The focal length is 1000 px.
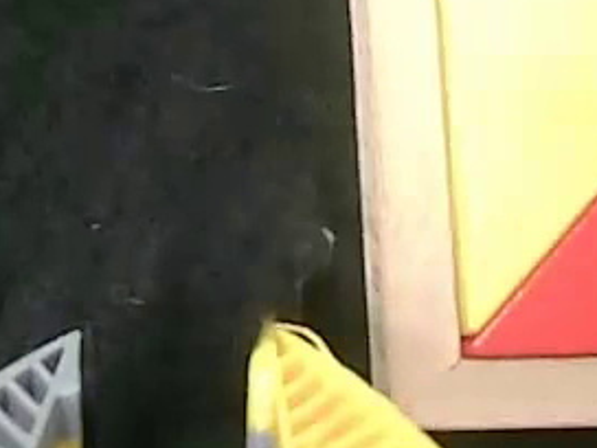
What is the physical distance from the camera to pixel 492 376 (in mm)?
146

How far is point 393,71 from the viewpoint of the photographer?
0.485 feet

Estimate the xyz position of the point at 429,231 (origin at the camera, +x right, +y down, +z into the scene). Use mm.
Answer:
(18, 1, 147)

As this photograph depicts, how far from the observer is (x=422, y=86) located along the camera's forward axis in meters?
0.148

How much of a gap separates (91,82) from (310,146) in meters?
0.033

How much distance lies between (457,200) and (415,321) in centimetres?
1.8

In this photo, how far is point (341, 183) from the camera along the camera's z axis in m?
0.146

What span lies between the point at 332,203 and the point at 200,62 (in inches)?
1.09

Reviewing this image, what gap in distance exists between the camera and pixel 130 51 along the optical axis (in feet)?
0.464

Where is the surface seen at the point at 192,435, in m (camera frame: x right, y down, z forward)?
(-0.015, 0.029, 0.139)

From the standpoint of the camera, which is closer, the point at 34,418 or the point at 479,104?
the point at 34,418

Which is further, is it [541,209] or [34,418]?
[541,209]

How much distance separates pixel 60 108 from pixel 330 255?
4.4cm

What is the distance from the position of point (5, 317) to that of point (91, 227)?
0.017 m

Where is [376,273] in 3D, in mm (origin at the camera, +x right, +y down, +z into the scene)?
(11, 7, 145)

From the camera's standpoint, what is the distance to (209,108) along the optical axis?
0.469 feet

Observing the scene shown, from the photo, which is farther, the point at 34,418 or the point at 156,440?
the point at 156,440

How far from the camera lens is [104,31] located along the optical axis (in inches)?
5.55

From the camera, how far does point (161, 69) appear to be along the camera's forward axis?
0.466 ft

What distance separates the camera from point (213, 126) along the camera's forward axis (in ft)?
0.469
